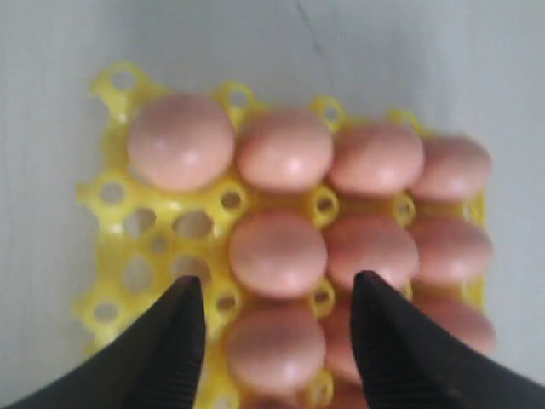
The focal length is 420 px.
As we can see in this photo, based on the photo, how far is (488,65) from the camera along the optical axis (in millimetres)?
323

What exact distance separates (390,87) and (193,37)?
135 mm

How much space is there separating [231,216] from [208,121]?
0.148ft

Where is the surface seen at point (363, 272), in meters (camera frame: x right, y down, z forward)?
(0.026, 0.023, 0.117)

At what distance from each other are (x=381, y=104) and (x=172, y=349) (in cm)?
23.1

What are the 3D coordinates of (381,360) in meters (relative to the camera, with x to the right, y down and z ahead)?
(0.024, 0.038, 0.094)

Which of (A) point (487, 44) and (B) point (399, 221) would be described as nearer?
(B) point (399, 221)

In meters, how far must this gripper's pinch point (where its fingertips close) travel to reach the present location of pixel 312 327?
0.063

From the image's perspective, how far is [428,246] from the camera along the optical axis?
21.2 cm

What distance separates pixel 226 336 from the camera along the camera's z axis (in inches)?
7.21

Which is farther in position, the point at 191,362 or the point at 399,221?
the point at 399,221

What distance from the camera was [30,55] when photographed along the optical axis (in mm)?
196

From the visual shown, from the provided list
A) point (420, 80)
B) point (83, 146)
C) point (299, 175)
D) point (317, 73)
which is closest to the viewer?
point (299, 175)

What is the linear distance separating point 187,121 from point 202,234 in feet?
0.181

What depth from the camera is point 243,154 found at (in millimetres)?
180

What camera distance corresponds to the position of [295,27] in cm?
25.5

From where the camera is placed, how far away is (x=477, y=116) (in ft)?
1.036

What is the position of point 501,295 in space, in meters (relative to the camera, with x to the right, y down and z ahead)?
(0.173, 0.080, 0.318)

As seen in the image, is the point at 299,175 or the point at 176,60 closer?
the point at 299,175

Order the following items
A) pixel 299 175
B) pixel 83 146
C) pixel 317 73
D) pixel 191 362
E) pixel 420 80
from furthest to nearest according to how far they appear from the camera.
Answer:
pixel 420 80 > pixel 317 73 > pixel 83 146 > pixel 299 175 > pixel 191 362

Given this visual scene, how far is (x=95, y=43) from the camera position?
0.207m

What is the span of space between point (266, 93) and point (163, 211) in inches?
4.06

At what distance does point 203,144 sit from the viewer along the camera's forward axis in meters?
0.159

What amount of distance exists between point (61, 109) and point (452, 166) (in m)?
0.191

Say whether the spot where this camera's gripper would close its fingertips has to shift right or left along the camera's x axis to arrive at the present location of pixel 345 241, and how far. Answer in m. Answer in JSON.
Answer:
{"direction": "right", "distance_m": 0.033}

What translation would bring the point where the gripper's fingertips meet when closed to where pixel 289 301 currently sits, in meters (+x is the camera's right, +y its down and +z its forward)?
(0.007, 0.016, 0.064)

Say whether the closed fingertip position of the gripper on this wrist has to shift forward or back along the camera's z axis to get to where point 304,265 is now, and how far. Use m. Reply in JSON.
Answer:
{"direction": "forward", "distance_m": 0.051}
